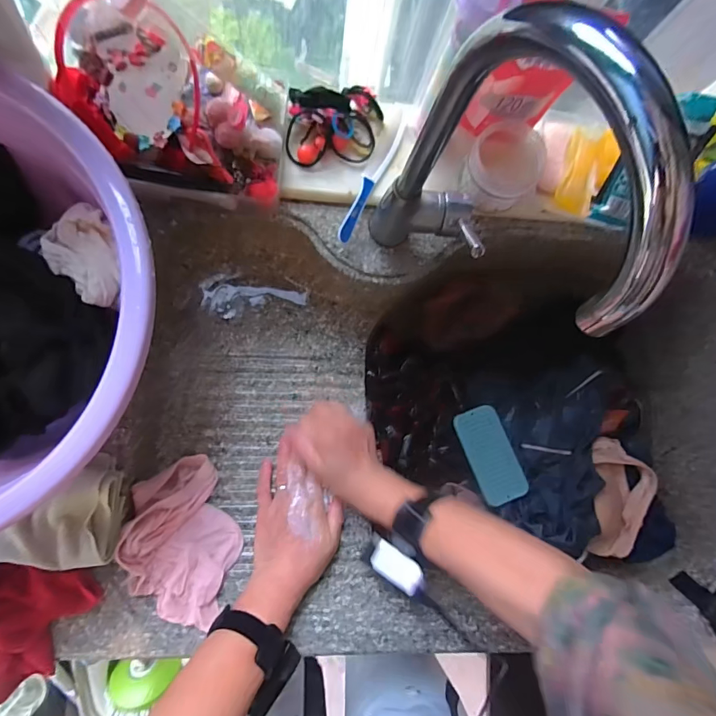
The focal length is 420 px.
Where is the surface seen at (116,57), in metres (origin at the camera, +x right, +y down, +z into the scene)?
(-0.230, -0.286, 0.391)

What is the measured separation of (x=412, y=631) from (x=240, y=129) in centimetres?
58.3

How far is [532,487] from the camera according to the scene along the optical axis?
2.053 feet

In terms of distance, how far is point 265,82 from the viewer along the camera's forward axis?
444 mm

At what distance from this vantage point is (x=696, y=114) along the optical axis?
469 mm

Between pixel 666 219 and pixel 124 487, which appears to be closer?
pixel 666 219

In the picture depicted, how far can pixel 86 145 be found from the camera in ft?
1.068

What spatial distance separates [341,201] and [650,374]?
0.567 m

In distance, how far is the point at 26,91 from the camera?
31.1 cm

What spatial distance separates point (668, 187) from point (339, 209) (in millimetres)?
374

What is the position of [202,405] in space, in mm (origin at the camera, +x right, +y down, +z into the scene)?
(-204, 62, 535)

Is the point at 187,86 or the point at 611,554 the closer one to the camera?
the point at 187,86

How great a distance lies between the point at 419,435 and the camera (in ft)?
2.066

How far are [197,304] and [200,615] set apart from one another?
0.379 metres

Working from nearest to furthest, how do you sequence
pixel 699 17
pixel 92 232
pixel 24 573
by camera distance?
pixel 92 232 < pixel 24 573 < pixel 699 17

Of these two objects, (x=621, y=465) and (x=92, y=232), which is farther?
(x=621, y=465)

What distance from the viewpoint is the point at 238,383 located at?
1.815ft

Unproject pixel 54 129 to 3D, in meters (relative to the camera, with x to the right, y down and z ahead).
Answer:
(-0.241, -0.181, 0.324)

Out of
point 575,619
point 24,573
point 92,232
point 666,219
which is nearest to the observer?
point 666,219

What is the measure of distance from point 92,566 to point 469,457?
0.493 meters

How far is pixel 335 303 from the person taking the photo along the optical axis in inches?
23.78

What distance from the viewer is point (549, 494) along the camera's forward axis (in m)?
0.610

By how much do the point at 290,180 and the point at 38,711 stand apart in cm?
119.8
